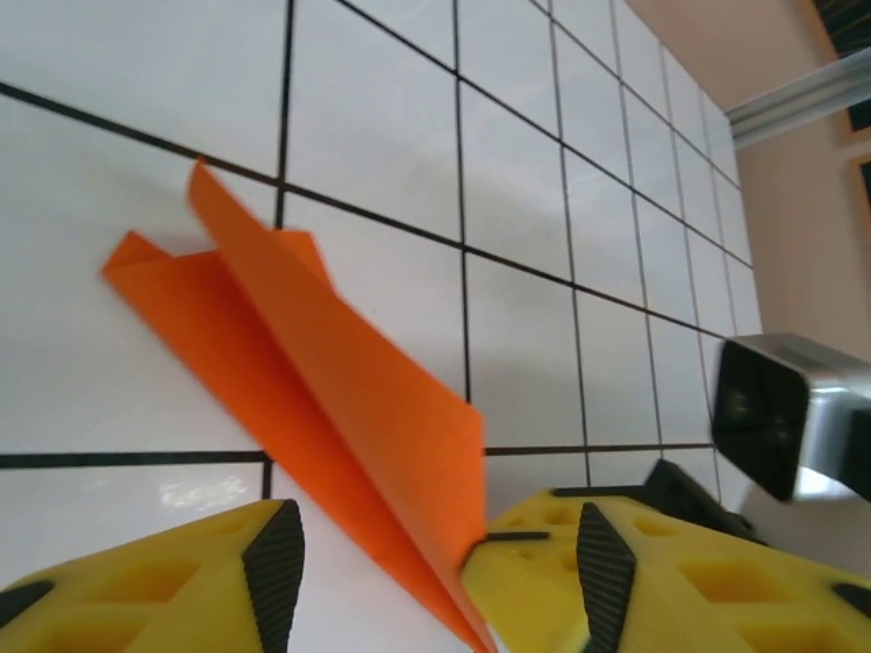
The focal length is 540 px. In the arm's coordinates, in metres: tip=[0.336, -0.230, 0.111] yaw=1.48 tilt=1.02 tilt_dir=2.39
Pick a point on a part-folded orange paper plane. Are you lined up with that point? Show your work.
Part-folded orange paper plane: pixel (383, 445)
Going straight down, the gripper lands at: (204, 506)
Offset right in the picture ≈ 0.027 m
Offset up in the picture ≈ 0.017 m
Picture right, in the arm's axes = (cos(yaw), sin(yaw)) = (cos(1.48), sin(1.48)) = (0.091, 0.996)
Picture up, in the arm's axes = (-sin(yaw), cos(yaw)) = (-0.996, 0.091)
Move = offset right × picture right + offset up × picture up = 0.027 × (0.091, 0.996) + 0.017 × (-0.996, 0.091) = (-0.014, 0.028) m
Target = tip + move = (0.336, -0.230) + (-0.014, 0.028) = (0.322, -0.202) m
Length of the move = √((-0.014)² + 0.028²) = 0.031 m
Lined up (within 0.02 m)? 0.031 ≥ 0.02, so no
